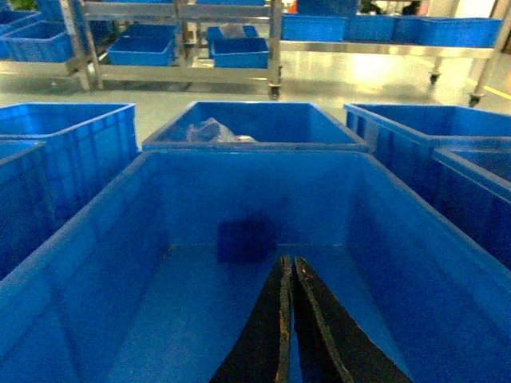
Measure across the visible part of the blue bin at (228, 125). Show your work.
Real span ≈ 34.5 cm
Endpoints: (164, 125), (345, 127)
Span in the image = √((345 − 164)² + (127 − 125)²) = 181 px
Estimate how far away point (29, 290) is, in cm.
20.1
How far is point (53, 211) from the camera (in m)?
0.53
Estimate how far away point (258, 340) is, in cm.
6.7
